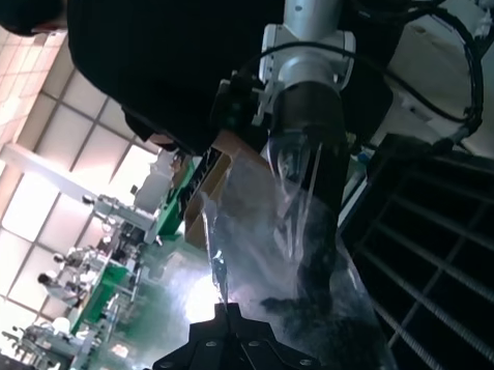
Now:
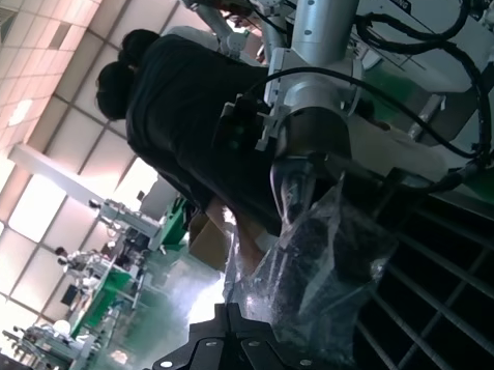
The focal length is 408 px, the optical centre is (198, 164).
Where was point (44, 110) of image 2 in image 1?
[32, 108]
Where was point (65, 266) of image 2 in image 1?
[62, 264]
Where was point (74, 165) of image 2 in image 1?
[65, 162]
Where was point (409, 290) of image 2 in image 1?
[409, 251]
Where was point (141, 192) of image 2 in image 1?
[134, 186]
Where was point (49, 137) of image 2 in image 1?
[38, 135]
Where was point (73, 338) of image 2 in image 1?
[73, 335]
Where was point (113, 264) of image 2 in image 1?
[109, 259]
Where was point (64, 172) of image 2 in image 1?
[56, 170]
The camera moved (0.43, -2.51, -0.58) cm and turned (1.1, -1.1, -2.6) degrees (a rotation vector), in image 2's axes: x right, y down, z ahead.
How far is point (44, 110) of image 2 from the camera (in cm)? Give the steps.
Same point in image 1: (32, 108)
Lens distortion: small
Without the rotation = (32, 108) rotated by (-1.1, 1.1, 2.6) degrees = (44, 109)
Parallax in y = 109 − 110 = -1 px, too small to triangulate
Depth ≈ 745.3 cm
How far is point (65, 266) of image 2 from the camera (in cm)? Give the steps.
Same point in image 1: (62, 264)
Lens distortion: small
Without the rotation = (62, 264) rotated by (-1.1, 1.1, 2.6) degrees = (65, 266)
Parallax in x = 65 − 65 = 0 px, too small to triangulate
Depth ≈ 695.5 cm
